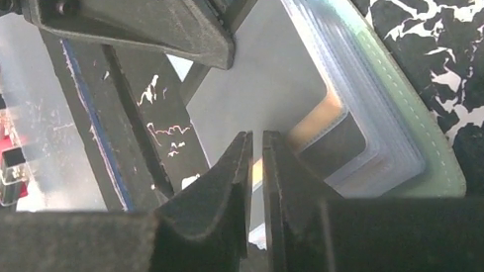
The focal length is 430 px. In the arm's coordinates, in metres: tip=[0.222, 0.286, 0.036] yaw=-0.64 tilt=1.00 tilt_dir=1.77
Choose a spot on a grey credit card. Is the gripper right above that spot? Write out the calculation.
Grey credit card: pixel (269, 70)
Going straight down, the gripper lands at: (312, 120)
Offset right in the picture: about -0.002 m
Offset up in the picture: about 0.023 m
Picture right, in the arm's axes = (cos(yaw), sin(yaw)) = (cos(-0.64), sin(-0.64)) = (0.802, -0.597)
Picture up, in the arm's axes = (-sin(yaw), cos(yaw)) = (0.597, 0.802)
Move = offset right * picture right + offset up * picture up = -0.002 * (0.802, -0.597) + 0.023 * (0.597, 0.802) = (0.012, 0.020) m
New position = tip + move = (0.222, 0.286) + (0.012, 0.020) = (0.234, 0.306) m
Distance to move = sqrt(0.012^2 + 0.020^2) = 0.023 m
Lined up (within 0.02 m)? 0.023 >= 0.02, so no
